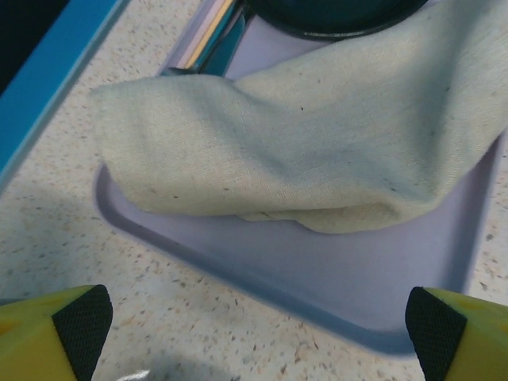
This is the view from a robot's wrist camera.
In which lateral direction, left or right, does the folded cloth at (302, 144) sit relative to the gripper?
right

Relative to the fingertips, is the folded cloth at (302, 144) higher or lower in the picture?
higher

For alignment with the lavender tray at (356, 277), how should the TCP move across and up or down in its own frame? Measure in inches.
2.1 to the right, then 1.8 down

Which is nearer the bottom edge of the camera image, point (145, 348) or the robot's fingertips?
point (145, 348)

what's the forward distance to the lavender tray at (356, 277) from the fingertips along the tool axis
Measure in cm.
6.1

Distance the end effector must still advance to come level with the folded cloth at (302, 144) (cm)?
9.5

